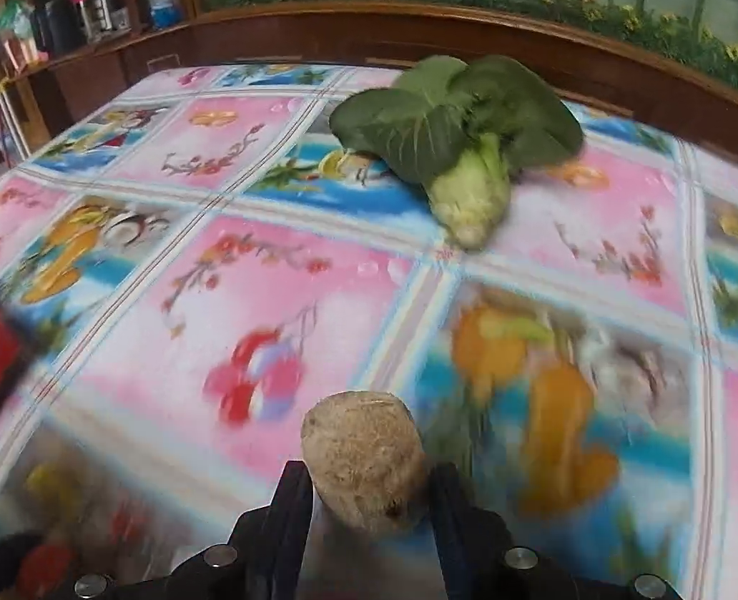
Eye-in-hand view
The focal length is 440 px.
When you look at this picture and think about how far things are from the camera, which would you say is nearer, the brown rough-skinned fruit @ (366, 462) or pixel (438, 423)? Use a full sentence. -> Between the brown rough-skinned fruit @ (366, 462) and pixel (438, 423), the one that comes first in depth is the brown rough-skinned fruit @ (366, 462).
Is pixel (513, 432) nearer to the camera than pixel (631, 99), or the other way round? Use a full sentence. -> Between pixel (631, 99) and pixel (513, 432), the one closer to the camera is pixel (513, 432).
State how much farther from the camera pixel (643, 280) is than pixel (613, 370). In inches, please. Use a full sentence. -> Relative to the camera, pixel (643, 280) is deeper than pixel (613, 370) by 1.5 inches.
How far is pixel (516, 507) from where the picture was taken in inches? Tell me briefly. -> In camera coordinates, pixel (516, 507) has a depth of 5.0 inches.
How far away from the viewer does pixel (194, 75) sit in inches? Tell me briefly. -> Along the camera's viewing axis, pixel (194, 75) is 16.5 inches out.
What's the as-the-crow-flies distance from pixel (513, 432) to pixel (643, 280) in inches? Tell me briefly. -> The distance from pixel (513, 432) to pixel (643, 280) is 4.9 inches.
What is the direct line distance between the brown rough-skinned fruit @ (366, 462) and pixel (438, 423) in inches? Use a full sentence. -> The 3D distance between the brown rough-skinned fruit @ (366, 462) and pixel (438, 423) comes to 2.2 inches.
